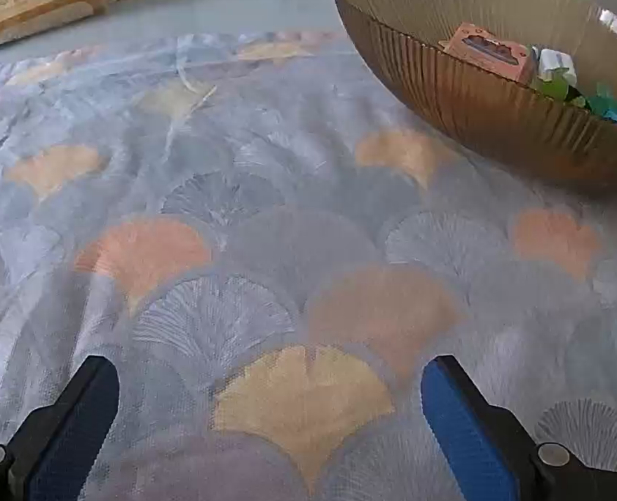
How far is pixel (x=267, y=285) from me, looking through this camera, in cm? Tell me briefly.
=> Pixel (x=267, y=285) appears at a camera distance of 17.1 centimetres.
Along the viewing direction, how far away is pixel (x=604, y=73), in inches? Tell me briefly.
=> The depth of pixel (x=604, y=73) is 10.7 inches.
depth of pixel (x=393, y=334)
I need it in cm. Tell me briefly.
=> From where the picture was taken, pixel (x=393, y=334) is about 15.8 centimetres away.
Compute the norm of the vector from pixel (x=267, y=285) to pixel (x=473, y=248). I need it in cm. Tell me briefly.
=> Straight-line distance, pixel (x=267, y=285) to pixel (x=473, y=248): 9.0 centimetres.
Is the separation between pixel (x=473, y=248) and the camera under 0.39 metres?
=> yes
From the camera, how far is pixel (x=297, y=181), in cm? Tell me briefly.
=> The distance between the lens and pixel (x=297, y=181) is 21.2 centimetres.
